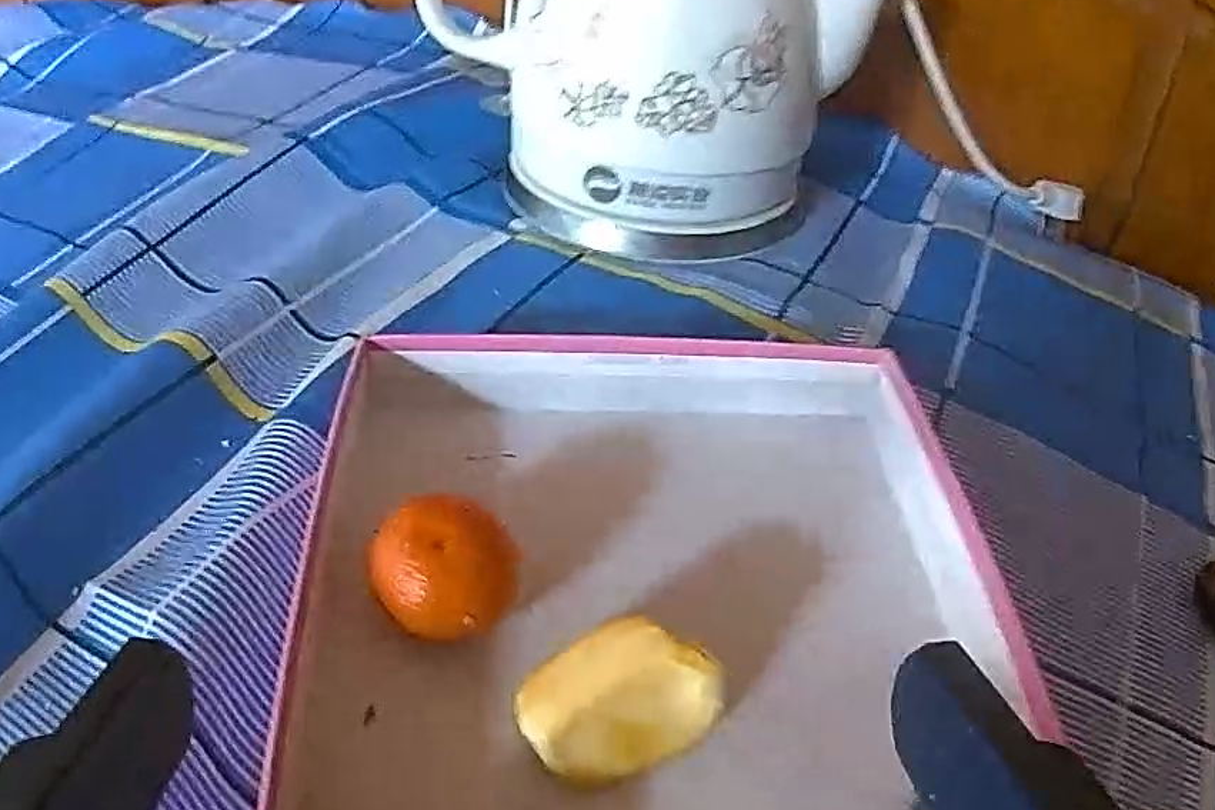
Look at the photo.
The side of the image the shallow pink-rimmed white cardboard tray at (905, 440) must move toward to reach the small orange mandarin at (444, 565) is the left.
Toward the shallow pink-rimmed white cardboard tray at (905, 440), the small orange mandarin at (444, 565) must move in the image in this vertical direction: up.
